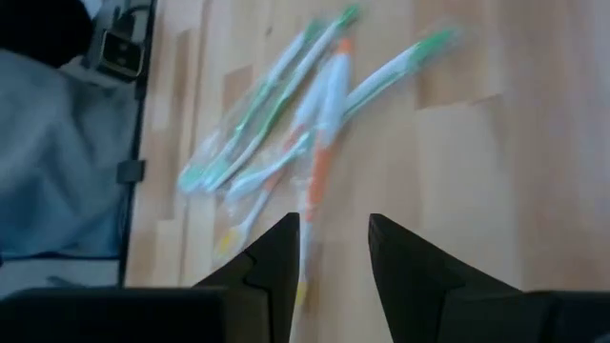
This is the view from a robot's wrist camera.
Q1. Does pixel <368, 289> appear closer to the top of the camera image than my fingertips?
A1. no

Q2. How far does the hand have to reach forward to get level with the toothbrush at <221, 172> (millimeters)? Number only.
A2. 150

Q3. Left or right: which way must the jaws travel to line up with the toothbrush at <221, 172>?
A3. left

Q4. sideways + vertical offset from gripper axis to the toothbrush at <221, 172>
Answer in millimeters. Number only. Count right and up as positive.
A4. (-82, -38)

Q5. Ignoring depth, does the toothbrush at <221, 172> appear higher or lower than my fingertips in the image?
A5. higher

